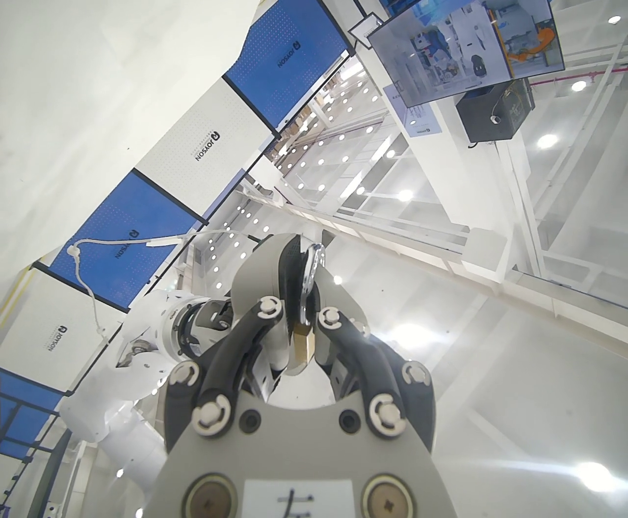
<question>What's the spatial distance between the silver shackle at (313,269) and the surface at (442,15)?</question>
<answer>241 cm</answer>
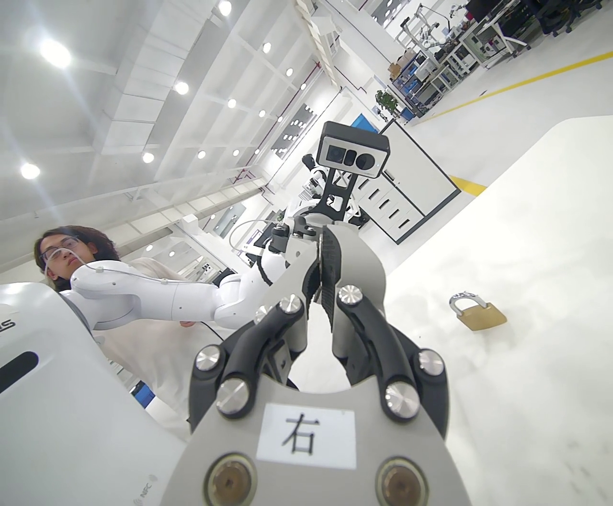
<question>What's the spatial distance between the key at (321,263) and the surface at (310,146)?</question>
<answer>572 cm</answer>
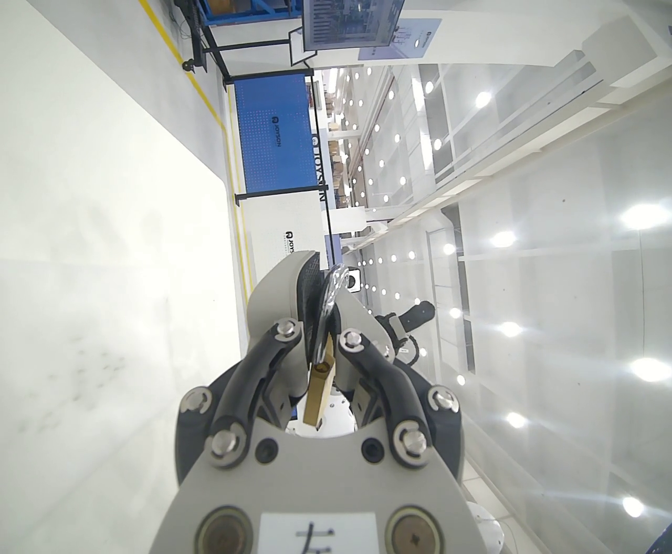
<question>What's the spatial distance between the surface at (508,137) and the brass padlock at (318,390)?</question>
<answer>508 cm</answer>
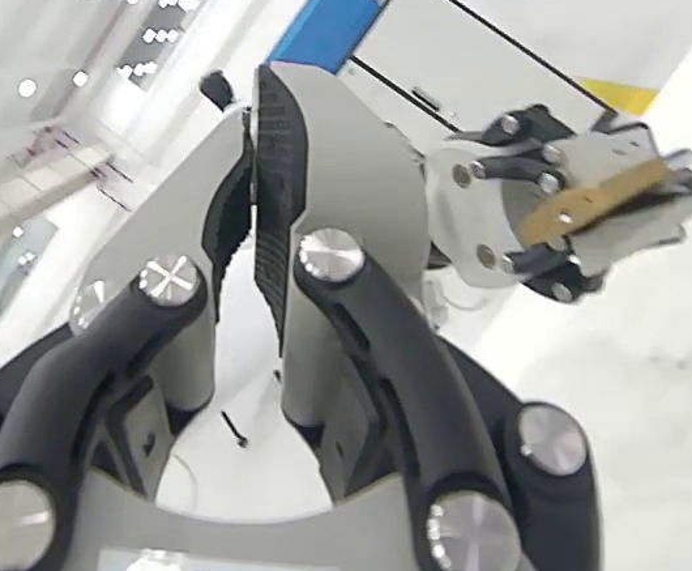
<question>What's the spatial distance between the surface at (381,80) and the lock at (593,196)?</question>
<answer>204 cm</answer>
